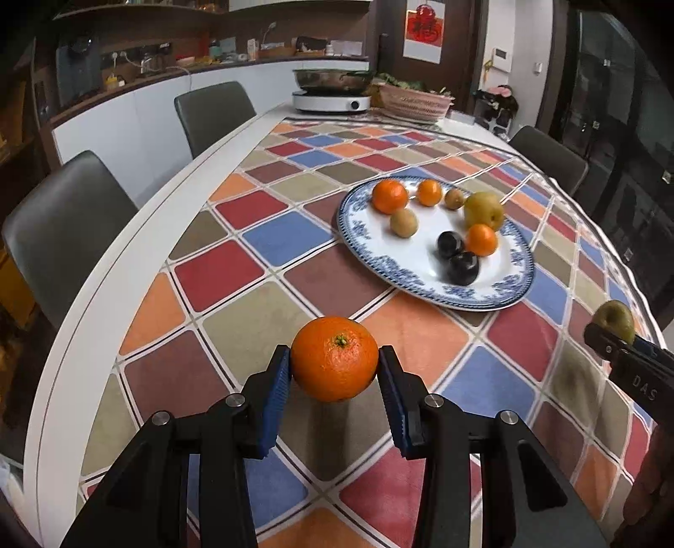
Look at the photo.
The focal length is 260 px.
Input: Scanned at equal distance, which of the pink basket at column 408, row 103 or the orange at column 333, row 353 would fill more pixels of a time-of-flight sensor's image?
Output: The pink basket
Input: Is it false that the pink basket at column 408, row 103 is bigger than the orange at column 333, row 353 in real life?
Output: No
